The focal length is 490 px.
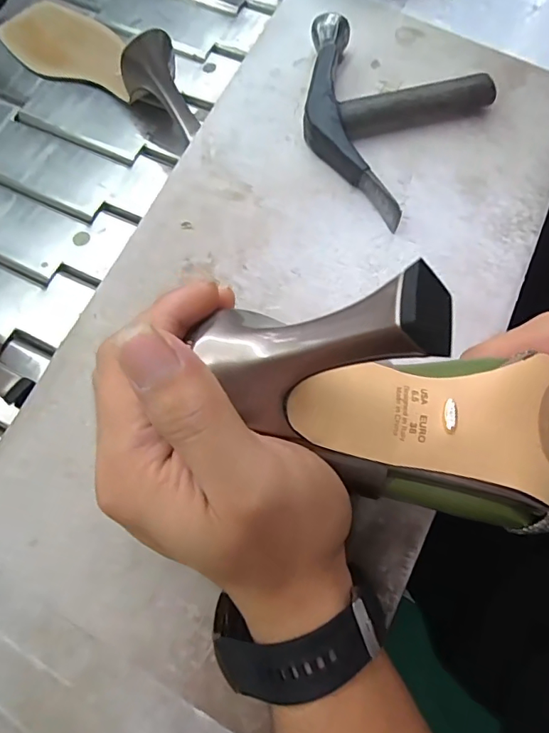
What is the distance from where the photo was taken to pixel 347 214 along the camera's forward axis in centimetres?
33.6

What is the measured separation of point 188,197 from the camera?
0.348 m

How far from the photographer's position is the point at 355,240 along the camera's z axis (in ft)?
1.079

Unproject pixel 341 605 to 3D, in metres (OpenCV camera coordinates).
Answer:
(0.026, 0.092, 0.185)

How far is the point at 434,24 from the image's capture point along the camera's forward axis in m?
0.387

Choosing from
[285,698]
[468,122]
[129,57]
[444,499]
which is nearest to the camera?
[285,698]

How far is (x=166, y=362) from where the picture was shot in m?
0.148

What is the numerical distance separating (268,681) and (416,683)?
0.939 ft

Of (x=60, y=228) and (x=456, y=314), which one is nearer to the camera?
(x=456, y=314)

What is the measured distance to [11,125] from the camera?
0.456 metres

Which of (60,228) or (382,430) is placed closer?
(382,430)

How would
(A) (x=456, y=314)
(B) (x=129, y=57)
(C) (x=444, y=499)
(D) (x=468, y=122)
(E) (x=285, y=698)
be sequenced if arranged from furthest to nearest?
(B) (x=129, y=57) > (D) (x=468, y=122) > (A) (x=456, y=314) > (C) (x=444, y=499) > (E) (x=285, y=698)

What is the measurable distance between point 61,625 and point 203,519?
6.47 inches

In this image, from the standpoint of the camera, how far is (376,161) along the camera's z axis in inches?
13.48

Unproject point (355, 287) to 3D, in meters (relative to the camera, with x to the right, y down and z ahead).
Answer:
(0.054, -0.050, 0.317)

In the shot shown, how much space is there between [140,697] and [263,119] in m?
0.374

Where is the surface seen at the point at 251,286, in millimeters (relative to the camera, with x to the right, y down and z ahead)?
(-14, -52, 323)

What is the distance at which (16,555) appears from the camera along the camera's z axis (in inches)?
10.72

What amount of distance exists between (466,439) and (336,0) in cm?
38.7

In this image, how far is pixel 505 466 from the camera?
189 millimetres

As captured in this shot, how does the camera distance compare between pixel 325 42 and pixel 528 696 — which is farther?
pixel 325 42

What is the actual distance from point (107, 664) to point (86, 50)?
0.508m

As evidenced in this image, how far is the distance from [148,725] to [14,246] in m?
0.357
